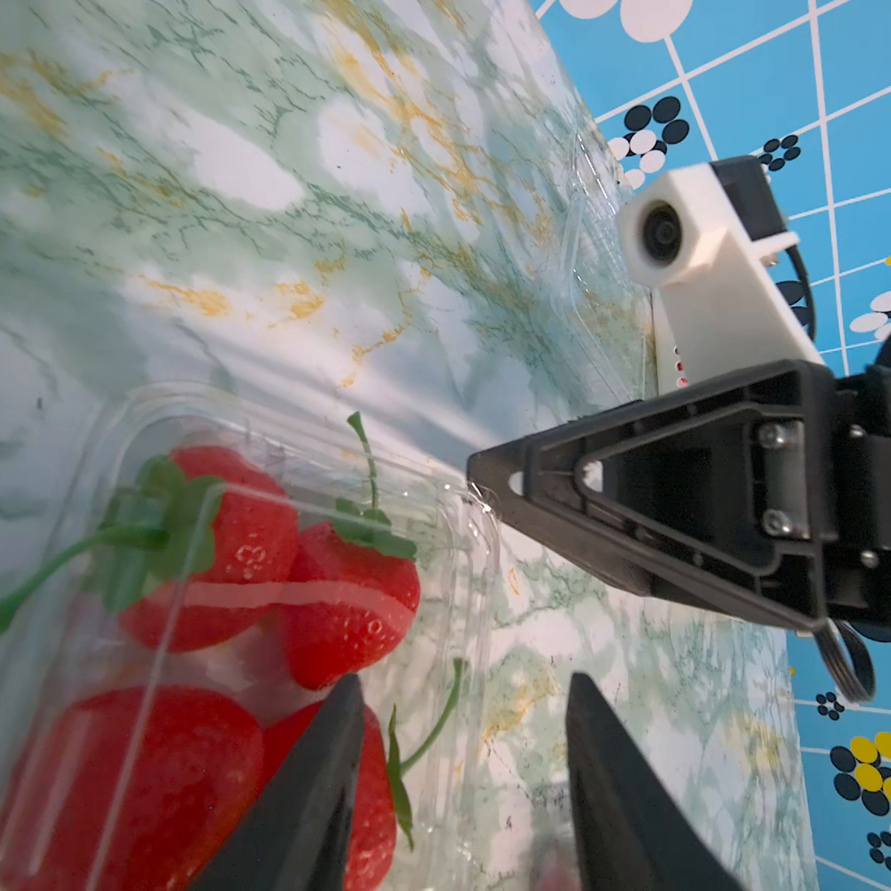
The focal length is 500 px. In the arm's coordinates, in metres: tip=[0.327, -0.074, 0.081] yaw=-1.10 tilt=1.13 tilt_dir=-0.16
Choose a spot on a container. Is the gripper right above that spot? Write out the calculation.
Container: pixel (3, 837)
Spot straight below the gripper: (261, 675)
Error right in the picture ~ -0.048 m
Error up in the picture ~ -0.022 m
Picture right, in the arm's axes = (cos(yaw), sin(yaw)) = (cos(-1.10), sin(-1.10)) = (0.454, -0.891)
Picture up, in the arm's axes = (-sin(yaw), cos(yaw)) = (0.891, 0.454)
Move = error right * picture right + error up * picture up = -0.048 * (0.454, -0.891) + (-0.022) * (0.891, 0.454) = (-0.041, 0.033) m
New position = tip + move = (0.327, -0.074) + (-0.041, 0.033) = (0.286, -0.041) m
Distance to move = sqrt((-0.041)**2 + 0.033**2) = 0.053 m
Lined up (within 0.02 m)? 0.053 >= 0.02, so no
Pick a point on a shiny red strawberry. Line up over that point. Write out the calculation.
Shiny red strawberry: pixel (255, 524)
Spot straight below the gripper: (261, 675)
Error right in the picture ~ -0.017 m
Error up in the picture ~ 0.035 m
Picture right, in the arm's axes = (cos(yaw), sin(yaw)) = (cos(-1.10), sin(-1.10)) = (0.454, -0.891)
Picture up, in the arm's axes = (-sin(yaw), cos(yaw)) = (0.891, 0.454)
Move = error right * picture right + error up * picture up = -0.017 * (0.454, -0.891) + 0.035 * (0.891, 0.454) = (0.023, 0.031) m
New position = tip + move = (0.327, -0.074) + (0.023, 0.031) = (0.350, -0.043) m
Distance to move = sqrt(0.023**2 + 0.031**2) = 0.039 m
Lined up already (within 0.02 m)? 0.039 >= 0.02, so no
